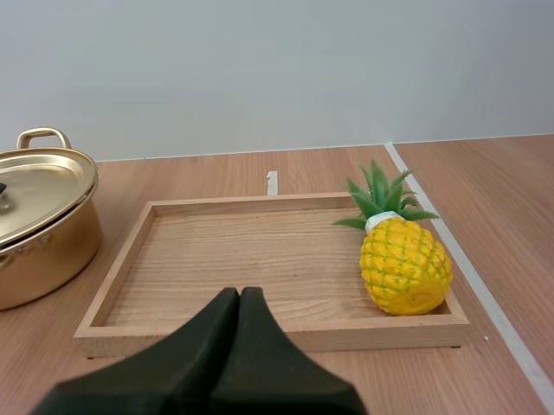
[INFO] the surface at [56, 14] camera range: 14.5 inches
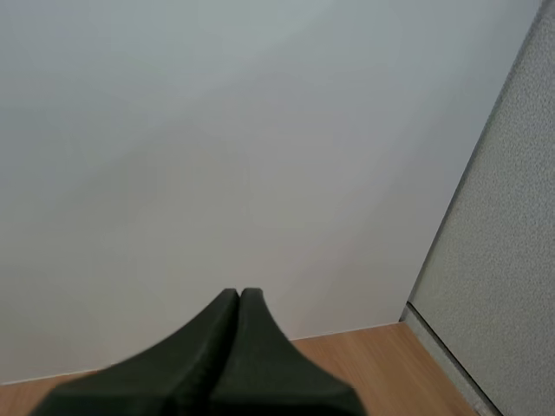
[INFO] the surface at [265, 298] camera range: 18.9 inches
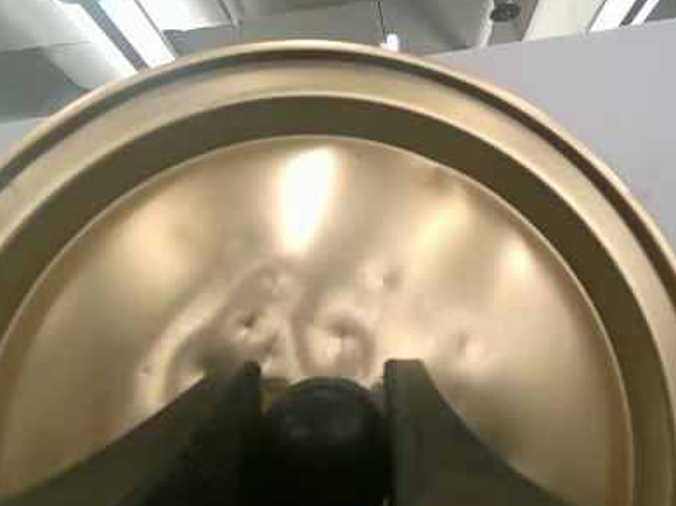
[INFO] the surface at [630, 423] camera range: 5.6 inches
